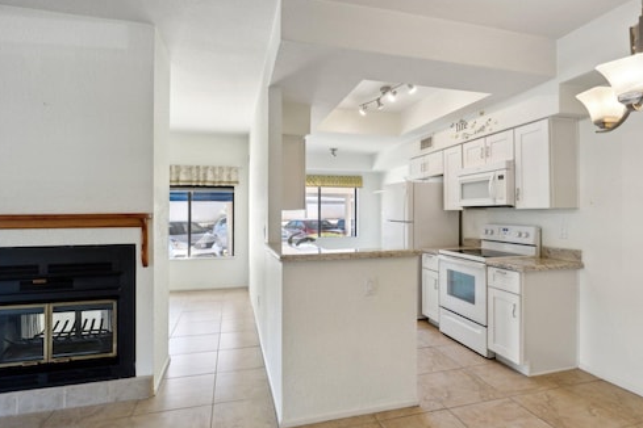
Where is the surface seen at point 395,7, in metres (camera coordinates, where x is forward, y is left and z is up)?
(2.25, -0.51, 1.41)

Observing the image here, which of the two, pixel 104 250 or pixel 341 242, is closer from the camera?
pixel 104 250

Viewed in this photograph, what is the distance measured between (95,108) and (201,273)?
3.88 metres

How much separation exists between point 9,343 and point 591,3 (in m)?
4.66

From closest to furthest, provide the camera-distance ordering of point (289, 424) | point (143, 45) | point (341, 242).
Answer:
point (289, 424)
point (143, 45)
point (341, 242)

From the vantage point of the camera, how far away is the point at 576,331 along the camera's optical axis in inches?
111

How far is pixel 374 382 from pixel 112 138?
2.55 meters

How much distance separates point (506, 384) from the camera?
2.58 meters

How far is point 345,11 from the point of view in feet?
7.26

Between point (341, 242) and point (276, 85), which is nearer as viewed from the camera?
point (276, 85)

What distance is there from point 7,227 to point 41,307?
1.95 ft

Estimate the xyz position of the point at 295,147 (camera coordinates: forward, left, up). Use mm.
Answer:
(3483, 261, 689)

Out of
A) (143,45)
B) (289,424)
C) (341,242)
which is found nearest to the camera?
(289,424)

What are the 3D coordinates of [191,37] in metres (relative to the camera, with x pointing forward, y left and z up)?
(2.73, 1.03, 1.42)

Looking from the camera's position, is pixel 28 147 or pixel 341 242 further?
pixel 341 242

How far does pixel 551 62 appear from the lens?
8.75ft

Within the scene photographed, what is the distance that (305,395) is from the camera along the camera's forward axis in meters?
2.18

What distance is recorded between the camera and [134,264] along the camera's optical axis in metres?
2.55

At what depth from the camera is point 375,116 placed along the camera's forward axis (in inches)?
189

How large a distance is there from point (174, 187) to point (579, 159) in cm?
562

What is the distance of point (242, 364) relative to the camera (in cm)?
306

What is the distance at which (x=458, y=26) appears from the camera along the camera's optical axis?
242 centimetres

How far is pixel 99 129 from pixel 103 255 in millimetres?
910
